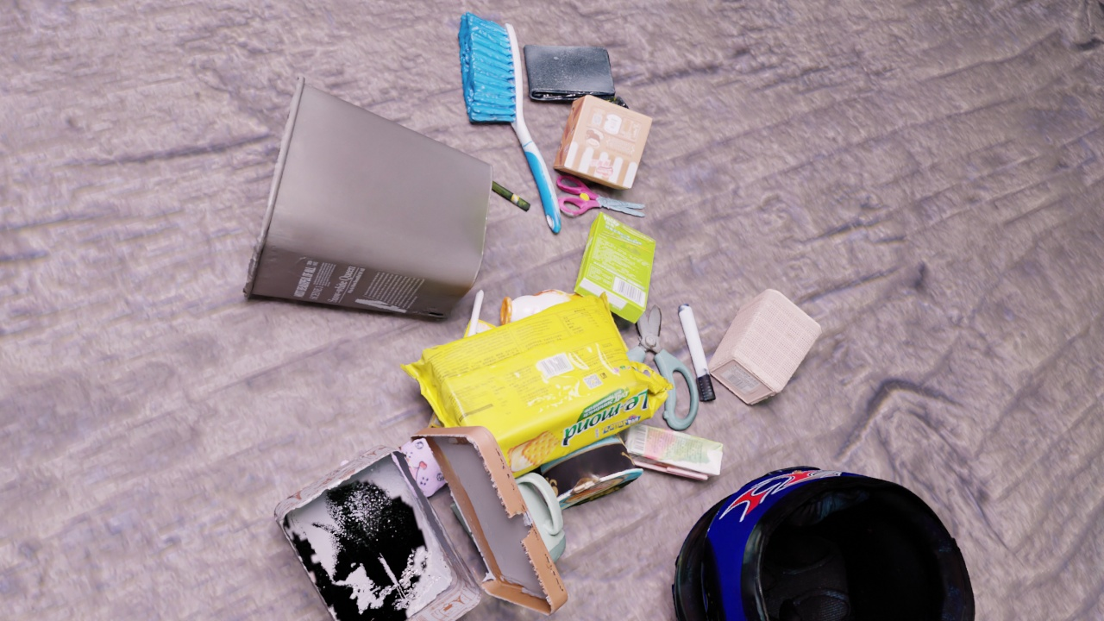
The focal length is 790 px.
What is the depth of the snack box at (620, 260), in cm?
98.3
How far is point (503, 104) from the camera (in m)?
1.00
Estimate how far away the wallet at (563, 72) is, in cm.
109.3
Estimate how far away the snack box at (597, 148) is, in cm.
102.6
